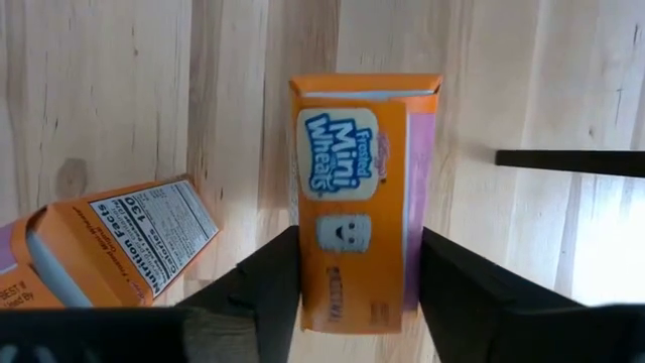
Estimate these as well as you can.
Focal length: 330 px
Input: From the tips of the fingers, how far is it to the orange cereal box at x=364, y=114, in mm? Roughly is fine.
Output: 44
